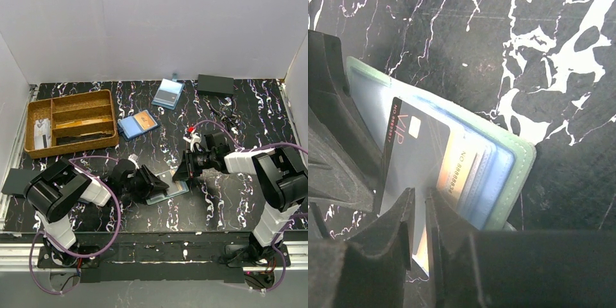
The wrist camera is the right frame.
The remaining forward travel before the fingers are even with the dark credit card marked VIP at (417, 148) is 2.7cm.
